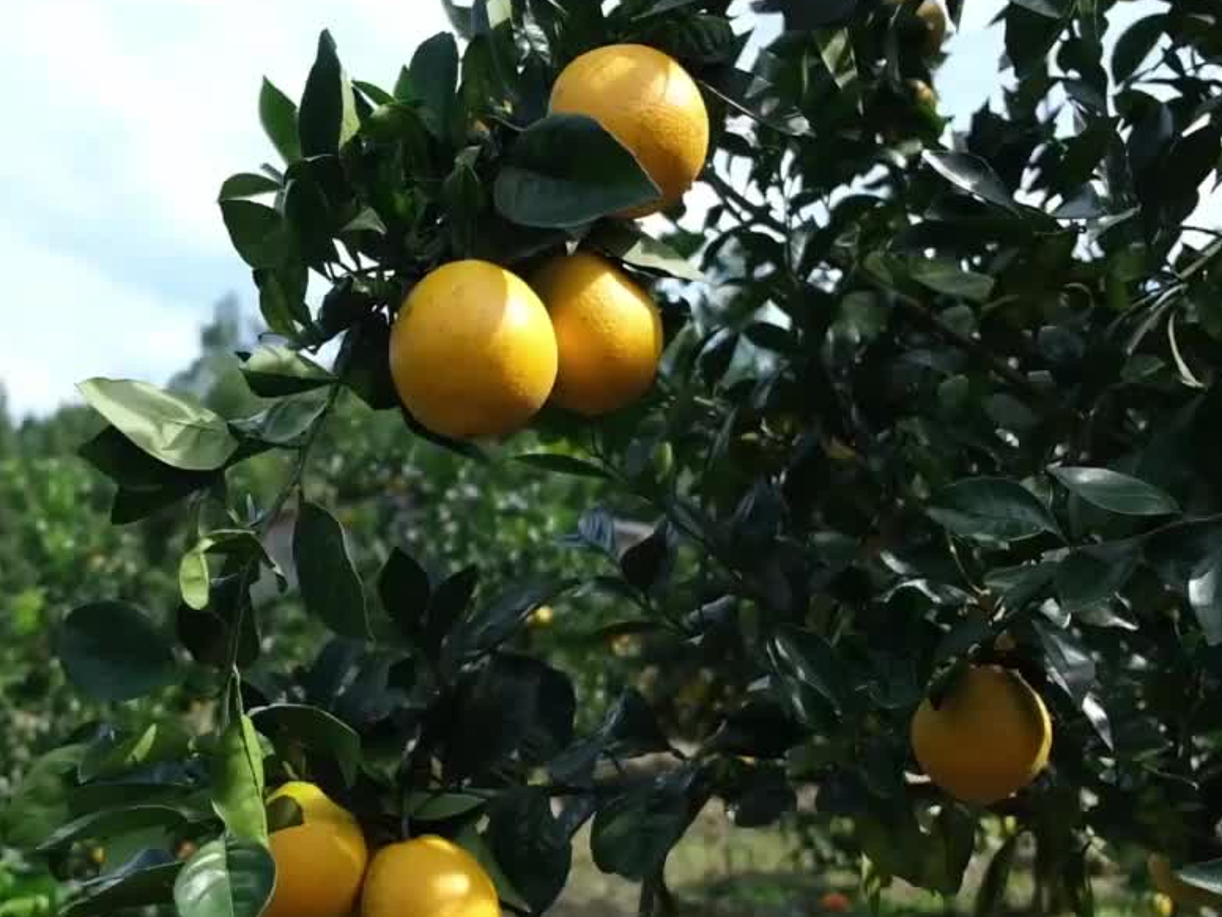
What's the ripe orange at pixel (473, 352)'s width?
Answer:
7.4 cm
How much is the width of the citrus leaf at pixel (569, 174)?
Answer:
5.0 cm
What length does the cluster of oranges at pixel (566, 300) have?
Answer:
19.9 cm
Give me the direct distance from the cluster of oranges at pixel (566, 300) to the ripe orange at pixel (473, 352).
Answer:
9.3 cm
